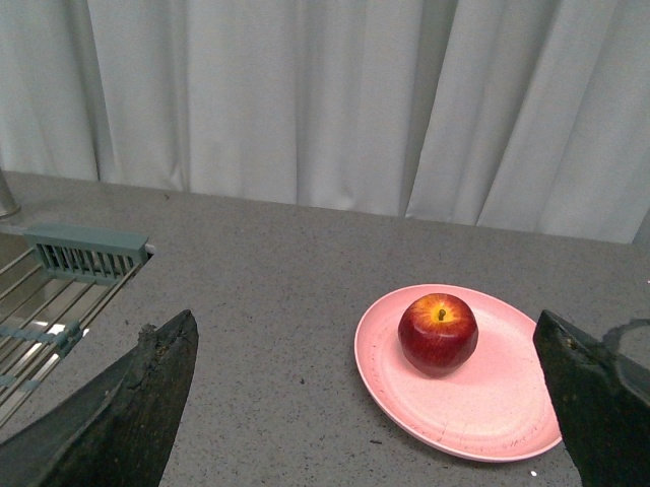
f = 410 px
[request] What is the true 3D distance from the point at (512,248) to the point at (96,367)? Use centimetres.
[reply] 61.8 centimetres.
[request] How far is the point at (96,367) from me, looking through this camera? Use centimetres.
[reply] 43.3 centimetres.
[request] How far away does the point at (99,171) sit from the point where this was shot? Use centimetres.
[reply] 82.8 centimetres.
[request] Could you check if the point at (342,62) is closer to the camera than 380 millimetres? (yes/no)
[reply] No.
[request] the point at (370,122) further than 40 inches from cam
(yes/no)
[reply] No.
